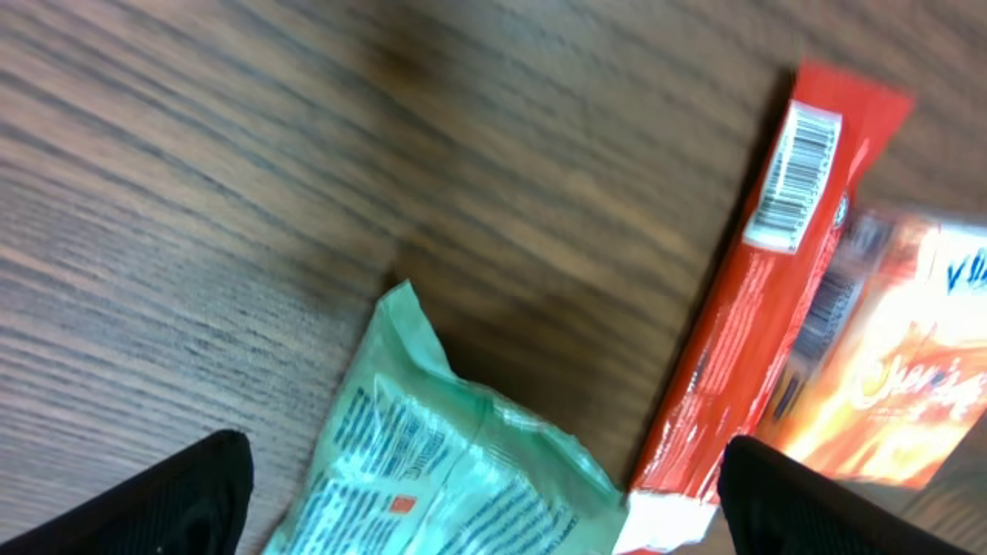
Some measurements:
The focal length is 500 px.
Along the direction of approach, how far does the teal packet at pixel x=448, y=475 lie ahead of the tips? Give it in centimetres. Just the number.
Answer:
1.4
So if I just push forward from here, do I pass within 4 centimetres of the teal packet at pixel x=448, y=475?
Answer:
yes
